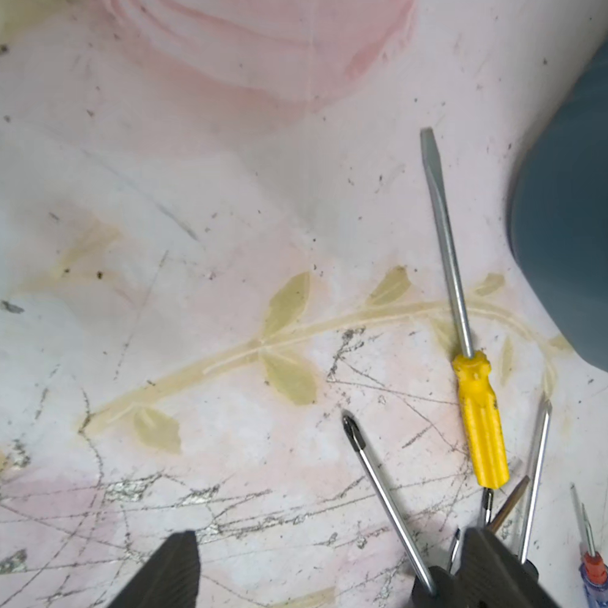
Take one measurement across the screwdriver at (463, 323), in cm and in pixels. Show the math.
Physical size ≈ 16.0 cm
Endpoints: (427, 127), (494, 489)
Size in pixels = sqrt((494 - 427)^2 + (489 - 127)^2) = 368 px
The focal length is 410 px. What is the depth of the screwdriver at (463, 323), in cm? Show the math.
Depth = focal length * physical size / size in pixels = 410 * 16.0 / 368 = 17.8 cm
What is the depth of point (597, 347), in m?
0.193
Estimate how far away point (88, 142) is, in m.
0.111
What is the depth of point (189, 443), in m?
0.145
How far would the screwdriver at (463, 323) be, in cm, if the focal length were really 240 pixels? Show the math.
Depth = focal length * physical size / size in pixels = 240 * 16.0 / 368 = 10.4 cm
